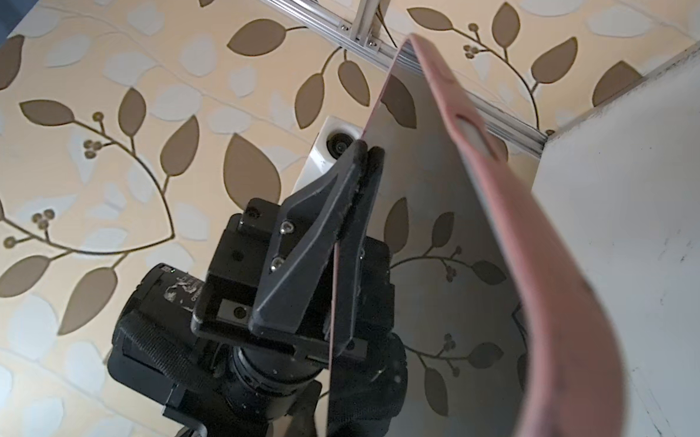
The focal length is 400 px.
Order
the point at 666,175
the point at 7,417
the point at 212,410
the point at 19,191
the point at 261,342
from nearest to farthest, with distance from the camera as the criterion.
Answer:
the point at 261,342 < the point at 212,410 < the point at 666,175 < the point at 7,417 < the point at 19,191

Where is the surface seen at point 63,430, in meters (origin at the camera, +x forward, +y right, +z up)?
(0.592, -0.415, -0.287)

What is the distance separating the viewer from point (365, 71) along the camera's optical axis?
2.624 feet

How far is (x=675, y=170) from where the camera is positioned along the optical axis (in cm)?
43.2

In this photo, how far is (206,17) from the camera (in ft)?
2.488

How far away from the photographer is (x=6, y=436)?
1.901 feet

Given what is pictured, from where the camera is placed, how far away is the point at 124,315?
0.259 metres

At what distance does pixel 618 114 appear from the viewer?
0.578 m

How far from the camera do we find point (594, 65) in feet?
1.990

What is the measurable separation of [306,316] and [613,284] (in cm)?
41.4

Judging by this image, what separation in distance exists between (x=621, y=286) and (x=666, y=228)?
0.073 metres

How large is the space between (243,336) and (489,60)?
0.666m

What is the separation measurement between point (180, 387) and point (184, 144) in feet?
1.748

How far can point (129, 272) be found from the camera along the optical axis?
647mm

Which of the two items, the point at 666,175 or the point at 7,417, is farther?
the point at 7,417

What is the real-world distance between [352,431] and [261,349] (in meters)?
0.124

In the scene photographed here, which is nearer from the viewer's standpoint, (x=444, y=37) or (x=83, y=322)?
(x=83, y=322)

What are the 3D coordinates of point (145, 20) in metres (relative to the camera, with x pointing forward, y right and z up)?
(0.734, -0.380, 0.346)

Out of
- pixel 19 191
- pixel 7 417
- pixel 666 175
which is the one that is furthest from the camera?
pixel 19 191

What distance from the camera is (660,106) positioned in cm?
49.9

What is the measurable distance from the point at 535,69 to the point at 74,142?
31.12 inches

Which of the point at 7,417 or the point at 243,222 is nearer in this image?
the point at 243,222

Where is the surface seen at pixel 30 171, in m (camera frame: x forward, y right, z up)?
(0.649, -0.516, 0.073)
